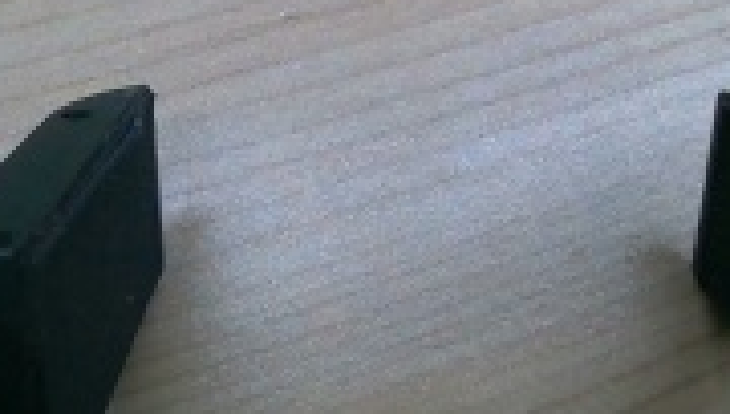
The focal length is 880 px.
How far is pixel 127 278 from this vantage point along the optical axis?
0.288ft

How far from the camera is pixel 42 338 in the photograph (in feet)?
0.223

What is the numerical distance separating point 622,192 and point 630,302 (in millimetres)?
15

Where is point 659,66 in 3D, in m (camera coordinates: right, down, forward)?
(0.042, -0.020, 0.125)

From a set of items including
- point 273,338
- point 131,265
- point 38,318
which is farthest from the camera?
point 273,338

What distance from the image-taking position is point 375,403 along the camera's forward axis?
4.23 inches

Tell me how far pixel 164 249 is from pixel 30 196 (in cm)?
4.1

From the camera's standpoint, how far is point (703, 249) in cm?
11.0

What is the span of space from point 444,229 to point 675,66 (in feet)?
0.139

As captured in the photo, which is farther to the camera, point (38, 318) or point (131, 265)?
point (131, 265)

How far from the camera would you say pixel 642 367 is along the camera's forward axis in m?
0.110

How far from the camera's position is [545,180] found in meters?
0.118

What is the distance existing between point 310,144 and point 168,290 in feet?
0.087

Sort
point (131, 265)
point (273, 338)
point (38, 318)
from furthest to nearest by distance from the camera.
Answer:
point (273, 338), point (131, 265), point (38, 318)

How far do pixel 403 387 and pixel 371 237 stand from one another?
19 millimetres

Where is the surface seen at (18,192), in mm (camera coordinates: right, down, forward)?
(-29, -1, 73)

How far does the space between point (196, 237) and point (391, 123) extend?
0.030 metres

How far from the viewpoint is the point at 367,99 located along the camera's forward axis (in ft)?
0.399

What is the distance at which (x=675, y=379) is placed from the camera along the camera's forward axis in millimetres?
110

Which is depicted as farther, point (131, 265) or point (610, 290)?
point (610, 290)

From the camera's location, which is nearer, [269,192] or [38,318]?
[38,318]

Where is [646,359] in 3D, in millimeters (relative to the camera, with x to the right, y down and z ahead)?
(34, 18, 110)

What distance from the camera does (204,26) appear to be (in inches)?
4.93
